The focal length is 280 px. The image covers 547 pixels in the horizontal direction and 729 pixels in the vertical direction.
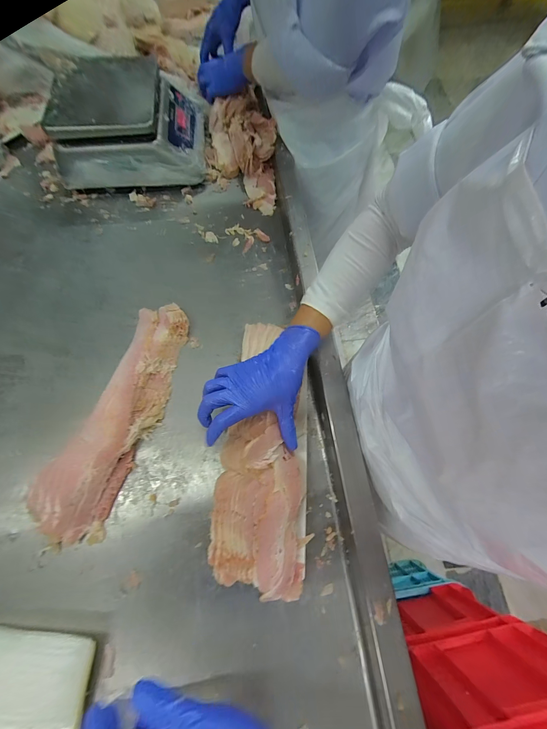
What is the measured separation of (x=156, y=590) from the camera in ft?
1.060

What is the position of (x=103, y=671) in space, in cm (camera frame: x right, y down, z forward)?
(-18.7, 34.0, 29.3)

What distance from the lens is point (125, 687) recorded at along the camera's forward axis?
0.946ft

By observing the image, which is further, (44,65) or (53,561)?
(44,65)

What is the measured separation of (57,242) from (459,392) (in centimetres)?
67.3

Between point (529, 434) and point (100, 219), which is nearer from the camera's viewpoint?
point (529, 434)

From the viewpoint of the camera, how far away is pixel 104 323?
462 millimetres

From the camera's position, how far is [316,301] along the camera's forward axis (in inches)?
13.51

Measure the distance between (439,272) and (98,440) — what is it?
411 mm

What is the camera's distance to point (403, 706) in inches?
10.39

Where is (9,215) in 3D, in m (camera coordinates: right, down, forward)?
(-0.514, -0.287, 0.542)

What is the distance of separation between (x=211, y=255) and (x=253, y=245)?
0.264 ft

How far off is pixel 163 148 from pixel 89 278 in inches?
10.83

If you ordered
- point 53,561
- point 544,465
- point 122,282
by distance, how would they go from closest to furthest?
point 544,465 < point 53,561 < point 122,282

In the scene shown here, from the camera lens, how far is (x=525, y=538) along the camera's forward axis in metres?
0.140

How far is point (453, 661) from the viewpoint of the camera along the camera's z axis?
0.527 metres

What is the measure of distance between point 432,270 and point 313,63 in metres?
0.501

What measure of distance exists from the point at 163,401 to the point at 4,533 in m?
0.250

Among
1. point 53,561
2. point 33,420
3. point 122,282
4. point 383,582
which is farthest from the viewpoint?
point 122,282

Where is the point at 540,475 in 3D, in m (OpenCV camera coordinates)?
(0.124, 0.052, 0.128)

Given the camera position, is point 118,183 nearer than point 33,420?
No

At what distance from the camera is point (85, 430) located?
1.194 feet

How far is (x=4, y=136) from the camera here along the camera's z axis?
61.1 cm
